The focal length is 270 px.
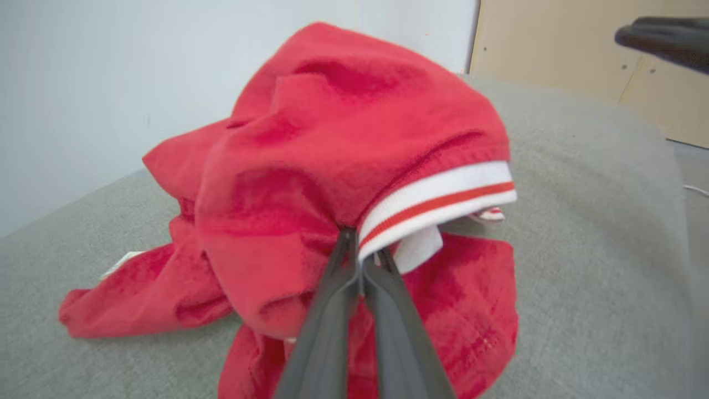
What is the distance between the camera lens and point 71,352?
0.13m

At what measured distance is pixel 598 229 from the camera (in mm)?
188

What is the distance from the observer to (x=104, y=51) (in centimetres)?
34.6

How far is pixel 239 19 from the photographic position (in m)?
0.46

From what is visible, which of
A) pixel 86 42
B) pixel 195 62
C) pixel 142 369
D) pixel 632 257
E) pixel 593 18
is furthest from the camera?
pixel 593 18

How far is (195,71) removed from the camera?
442mm

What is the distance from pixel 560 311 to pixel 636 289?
5.7cm

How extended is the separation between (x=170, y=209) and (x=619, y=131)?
0.48m

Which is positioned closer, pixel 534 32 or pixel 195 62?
pixel 195 62

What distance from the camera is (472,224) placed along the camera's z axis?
0.624 feet

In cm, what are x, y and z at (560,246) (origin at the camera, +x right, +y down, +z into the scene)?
(13.9, 2.3, 17.7)

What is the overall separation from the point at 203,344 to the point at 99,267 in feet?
0.37

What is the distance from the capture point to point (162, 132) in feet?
1.44

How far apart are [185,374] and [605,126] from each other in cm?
46.3

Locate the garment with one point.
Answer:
(332,165)

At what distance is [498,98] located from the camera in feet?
1.23

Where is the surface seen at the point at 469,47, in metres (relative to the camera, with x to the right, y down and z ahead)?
(0.454, -0.646, 1.031)

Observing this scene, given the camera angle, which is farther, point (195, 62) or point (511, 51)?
point (511, 51)
